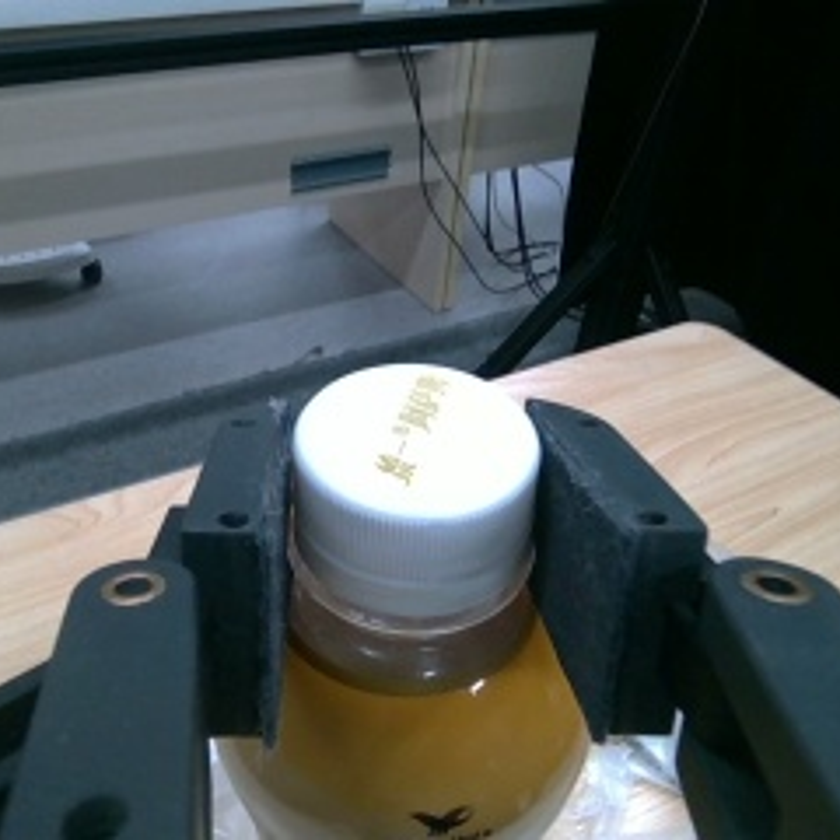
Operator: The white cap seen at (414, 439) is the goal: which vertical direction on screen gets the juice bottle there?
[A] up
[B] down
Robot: [A] up
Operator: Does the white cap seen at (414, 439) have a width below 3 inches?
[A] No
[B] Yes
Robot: [B] Yes
